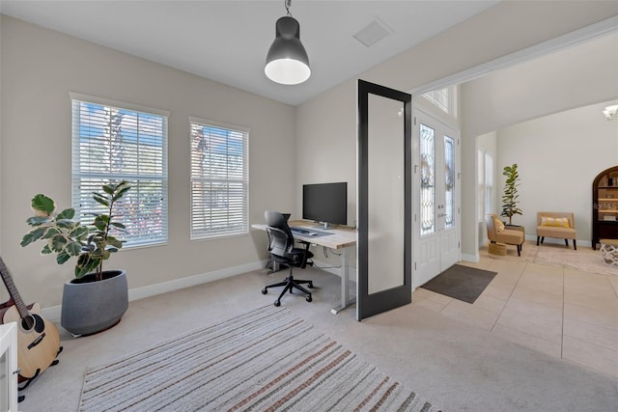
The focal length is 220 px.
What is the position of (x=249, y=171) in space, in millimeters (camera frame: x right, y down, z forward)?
(-971, -569, 3607)

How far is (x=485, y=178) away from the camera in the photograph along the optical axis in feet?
17.8

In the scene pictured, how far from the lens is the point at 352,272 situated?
3240 millimetres

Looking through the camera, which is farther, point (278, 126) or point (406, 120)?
point (278, 126)

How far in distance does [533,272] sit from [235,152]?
5.22 m

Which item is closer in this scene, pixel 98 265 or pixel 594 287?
pixel 98 265

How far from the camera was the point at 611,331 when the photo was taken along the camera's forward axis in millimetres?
2020

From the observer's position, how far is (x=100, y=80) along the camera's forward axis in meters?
2.44

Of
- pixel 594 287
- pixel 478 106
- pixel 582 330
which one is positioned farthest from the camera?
pixel 478 106

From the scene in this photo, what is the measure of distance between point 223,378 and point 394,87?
10.9 feet

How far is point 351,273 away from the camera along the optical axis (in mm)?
3254

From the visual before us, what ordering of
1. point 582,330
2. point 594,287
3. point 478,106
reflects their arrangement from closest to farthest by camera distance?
point 582,330 → point 594,287 → point 478,106

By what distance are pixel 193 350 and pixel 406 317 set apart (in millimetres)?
2019

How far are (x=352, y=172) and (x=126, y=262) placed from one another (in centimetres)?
309

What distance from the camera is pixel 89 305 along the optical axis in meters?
1.96

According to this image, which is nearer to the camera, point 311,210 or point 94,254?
point 94,254

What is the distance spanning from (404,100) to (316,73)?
1306mm

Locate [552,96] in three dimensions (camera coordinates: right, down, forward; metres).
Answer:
(3.80, -1.70, 3.44)

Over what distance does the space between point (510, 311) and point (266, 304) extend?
8.91 ft

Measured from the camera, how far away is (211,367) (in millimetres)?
1638

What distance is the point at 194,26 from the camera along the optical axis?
2186 mm

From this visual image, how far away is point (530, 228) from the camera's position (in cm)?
607

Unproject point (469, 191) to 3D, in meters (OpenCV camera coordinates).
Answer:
(3.06, -0.28, 4.19)
